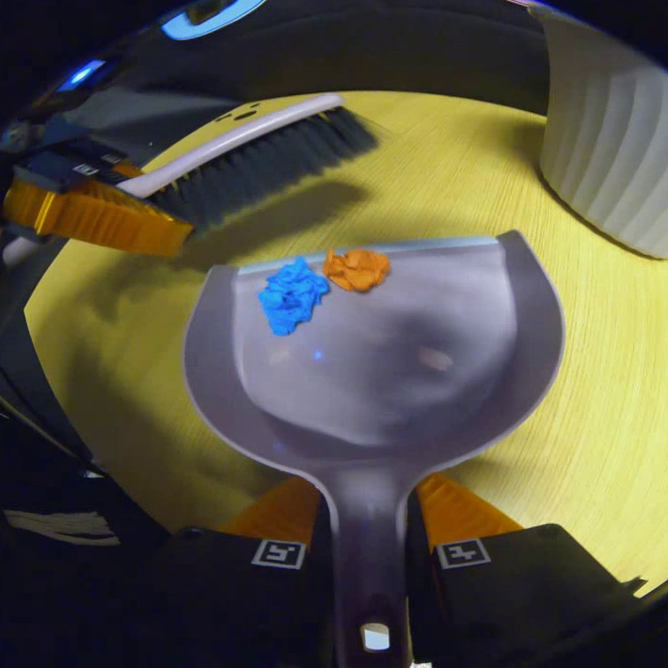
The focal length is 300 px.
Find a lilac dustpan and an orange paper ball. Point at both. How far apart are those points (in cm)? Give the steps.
Lilac dustpan: at (382, 367), depth: about 15.4 cm
Orange paper ball: at (356, 268), depth: about 16.6 cm
Difference in the image plane: about 6.3 cm
Depth difference = 16.6 - 15.4 = 1.2 cm
Distance = sqrt(difference in the image plane^2 + depth difference^2) = sqrt(6.3^2 + 1.2^2) = 6.4 cm
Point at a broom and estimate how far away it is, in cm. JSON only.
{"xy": [250, 160], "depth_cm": 12.0}
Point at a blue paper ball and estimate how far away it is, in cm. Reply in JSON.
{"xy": [291, 294], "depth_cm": 17.2}
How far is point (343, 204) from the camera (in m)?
0.221
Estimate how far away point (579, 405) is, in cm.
12.8
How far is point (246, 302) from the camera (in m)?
0.180
